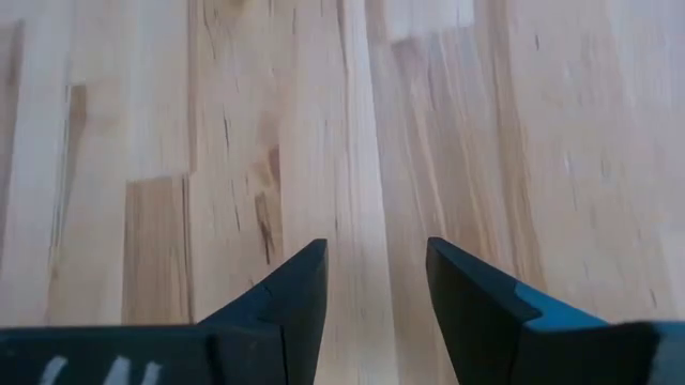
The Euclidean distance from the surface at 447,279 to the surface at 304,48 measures 0.119 metres.
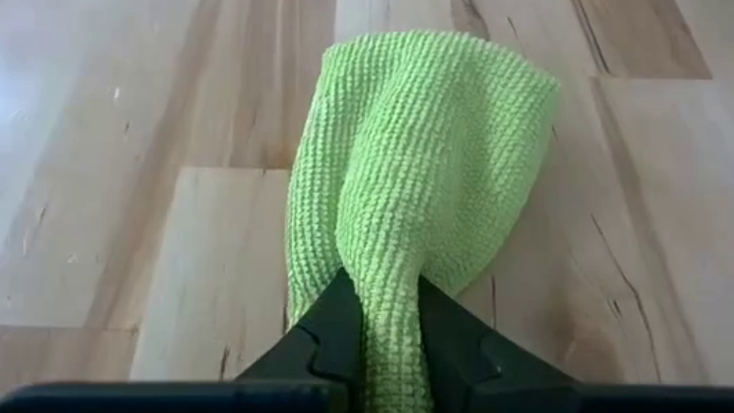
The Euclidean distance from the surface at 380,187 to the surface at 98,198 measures 0.096 metres.
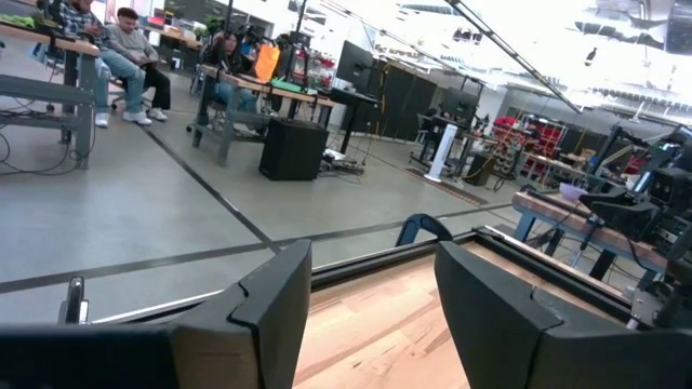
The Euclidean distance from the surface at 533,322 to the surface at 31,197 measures 2.537 metres.
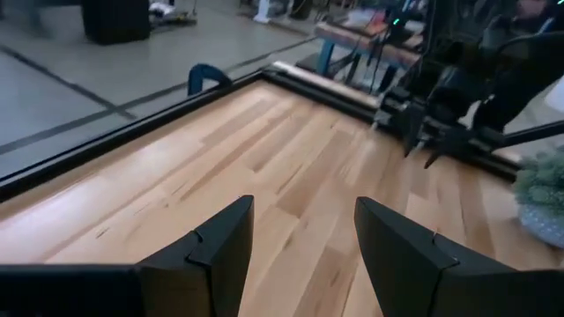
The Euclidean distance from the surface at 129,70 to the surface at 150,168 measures 2.381 metres.
